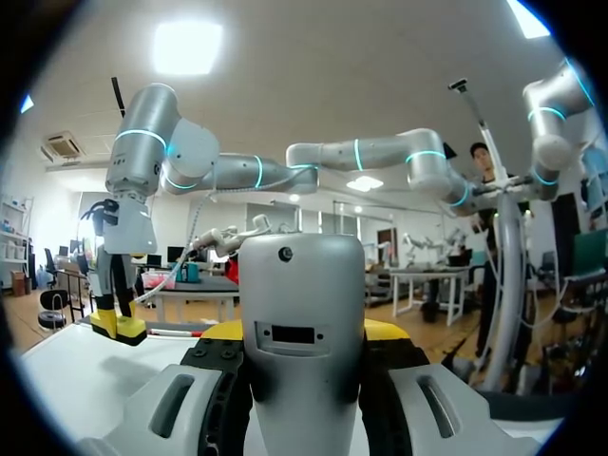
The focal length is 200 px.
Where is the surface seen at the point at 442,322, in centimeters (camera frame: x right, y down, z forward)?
(192.0, 126.0, 223.7)

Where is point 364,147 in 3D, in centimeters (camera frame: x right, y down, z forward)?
(15.9, -25.1, 52.4)

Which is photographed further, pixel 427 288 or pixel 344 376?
pixel 427 288

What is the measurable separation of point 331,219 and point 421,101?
370.0cm

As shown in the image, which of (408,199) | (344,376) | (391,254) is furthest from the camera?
(391,254)

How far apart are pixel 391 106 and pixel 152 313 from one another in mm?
4535

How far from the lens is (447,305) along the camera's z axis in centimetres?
245.9

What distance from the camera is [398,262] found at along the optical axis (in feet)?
15.766

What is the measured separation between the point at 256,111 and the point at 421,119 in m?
2.047

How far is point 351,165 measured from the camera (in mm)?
564

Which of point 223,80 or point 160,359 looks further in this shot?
point 223,80

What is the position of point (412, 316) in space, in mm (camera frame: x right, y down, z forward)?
(1683, 1325, 2765)

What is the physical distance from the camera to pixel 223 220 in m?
4.342

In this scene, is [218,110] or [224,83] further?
[218,110]

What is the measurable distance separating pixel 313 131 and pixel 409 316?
10.406ft

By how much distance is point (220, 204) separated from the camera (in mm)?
4347

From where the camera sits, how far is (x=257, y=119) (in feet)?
7.105

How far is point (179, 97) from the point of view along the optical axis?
150.0 centimetres

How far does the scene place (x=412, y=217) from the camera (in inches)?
184.23

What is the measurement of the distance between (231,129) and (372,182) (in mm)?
2985

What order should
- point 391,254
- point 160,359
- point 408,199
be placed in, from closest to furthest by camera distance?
1. point 160,359
2. point 408,199
3. point 391,254

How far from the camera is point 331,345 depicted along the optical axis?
6.4 cm

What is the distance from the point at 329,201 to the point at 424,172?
174.66 inches
